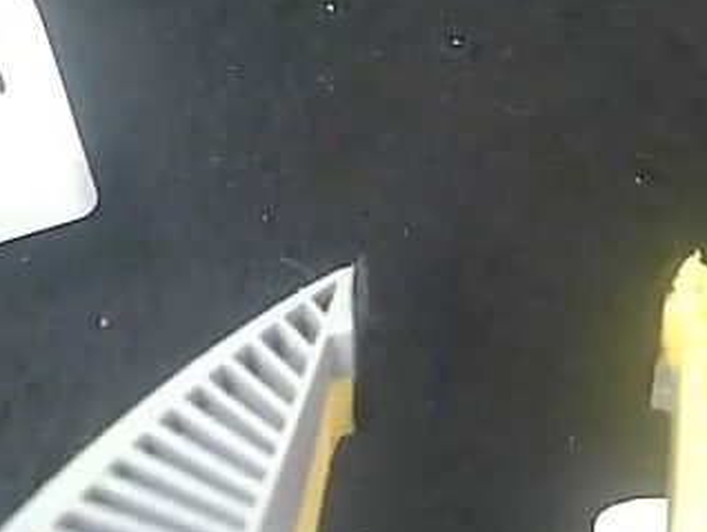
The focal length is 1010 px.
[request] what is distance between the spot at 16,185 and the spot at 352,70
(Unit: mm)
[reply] About 69mm.
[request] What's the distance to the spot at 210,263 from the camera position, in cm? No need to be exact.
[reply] About 19cm.
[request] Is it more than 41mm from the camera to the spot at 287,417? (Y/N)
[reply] Y.
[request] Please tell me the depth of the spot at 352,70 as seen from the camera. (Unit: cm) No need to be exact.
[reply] About 21cm.
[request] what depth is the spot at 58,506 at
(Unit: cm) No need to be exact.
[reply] About 9cm.
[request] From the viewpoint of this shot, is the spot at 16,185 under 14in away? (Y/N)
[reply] Y.
